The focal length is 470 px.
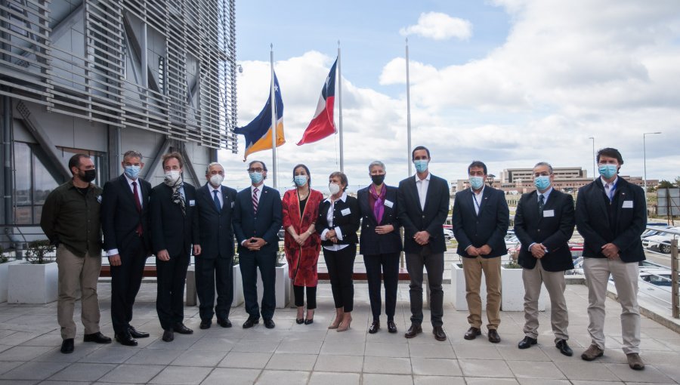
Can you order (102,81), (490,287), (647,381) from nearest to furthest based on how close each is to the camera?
(647,381)
(490,287)
(102,81)

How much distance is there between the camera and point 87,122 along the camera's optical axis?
13.7 metres

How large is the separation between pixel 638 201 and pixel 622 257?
54 centimetres

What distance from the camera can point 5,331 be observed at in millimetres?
5520

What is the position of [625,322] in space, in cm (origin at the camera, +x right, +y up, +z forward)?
(264, -120, 436)

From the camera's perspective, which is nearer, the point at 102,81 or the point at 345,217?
the point at 345,217

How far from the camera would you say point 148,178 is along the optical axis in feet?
55.9

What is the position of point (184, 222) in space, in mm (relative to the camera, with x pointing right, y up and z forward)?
(-1753, -337, 5332)

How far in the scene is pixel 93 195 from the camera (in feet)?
16.4

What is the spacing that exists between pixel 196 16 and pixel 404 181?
1712cm

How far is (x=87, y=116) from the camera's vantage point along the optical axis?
1214 centimetres

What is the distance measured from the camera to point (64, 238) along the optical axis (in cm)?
480

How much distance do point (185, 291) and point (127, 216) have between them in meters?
2.69

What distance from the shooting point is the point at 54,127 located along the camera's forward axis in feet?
40.7

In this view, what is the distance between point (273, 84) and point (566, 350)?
11.6m

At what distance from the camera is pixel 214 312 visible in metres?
6.38

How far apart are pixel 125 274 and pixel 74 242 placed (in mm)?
620

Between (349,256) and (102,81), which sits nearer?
(349,256)

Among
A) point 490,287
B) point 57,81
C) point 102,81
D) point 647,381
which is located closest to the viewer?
point 647,381

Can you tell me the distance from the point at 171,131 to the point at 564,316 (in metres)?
15.4

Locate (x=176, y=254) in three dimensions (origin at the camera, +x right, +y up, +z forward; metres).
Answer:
(-1.82, -0.69, 5.26)

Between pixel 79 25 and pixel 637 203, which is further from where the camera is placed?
pixel 79 25

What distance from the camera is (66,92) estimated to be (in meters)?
12.0
